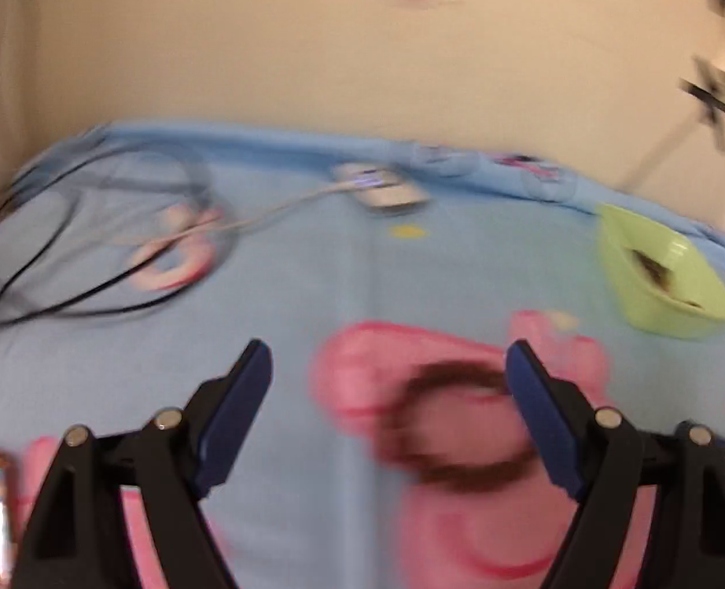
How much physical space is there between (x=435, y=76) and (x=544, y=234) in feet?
0.712

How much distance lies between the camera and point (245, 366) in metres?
0.099

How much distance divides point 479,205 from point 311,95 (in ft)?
0.755

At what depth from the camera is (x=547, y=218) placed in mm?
382

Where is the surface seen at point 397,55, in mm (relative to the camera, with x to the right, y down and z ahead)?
(34, -257, 323)

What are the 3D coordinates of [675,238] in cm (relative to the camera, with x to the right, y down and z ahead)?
(40.6, -6.1, 32.9)

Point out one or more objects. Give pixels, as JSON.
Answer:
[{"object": "bracelet", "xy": [457, 427]}]

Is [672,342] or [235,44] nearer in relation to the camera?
[672,342]

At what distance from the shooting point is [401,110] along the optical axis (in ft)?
1.215

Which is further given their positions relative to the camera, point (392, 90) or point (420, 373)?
point (392, 90)

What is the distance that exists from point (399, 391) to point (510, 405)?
72 millimetres

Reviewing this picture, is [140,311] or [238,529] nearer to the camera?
[238,529]

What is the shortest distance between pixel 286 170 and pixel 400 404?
0.276m

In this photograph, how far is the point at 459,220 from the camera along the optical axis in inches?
13.76

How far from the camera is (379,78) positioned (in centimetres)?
34.3

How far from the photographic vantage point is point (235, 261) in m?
0.263

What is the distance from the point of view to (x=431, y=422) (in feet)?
0.640

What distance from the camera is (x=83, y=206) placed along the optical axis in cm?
27.7
